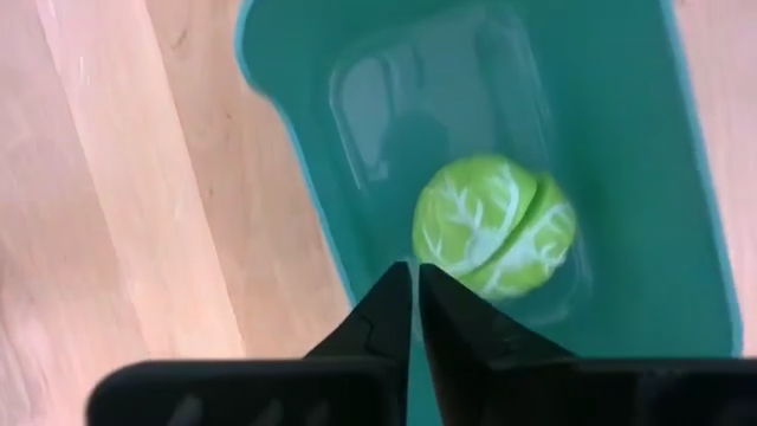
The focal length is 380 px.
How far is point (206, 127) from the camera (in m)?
0.161
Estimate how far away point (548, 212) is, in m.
0.127
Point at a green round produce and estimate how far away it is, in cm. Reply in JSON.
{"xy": [495, 214], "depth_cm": 12.3}
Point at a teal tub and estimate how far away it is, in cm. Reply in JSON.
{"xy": [408, 83], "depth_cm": 15.1}
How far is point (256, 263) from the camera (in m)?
0.169
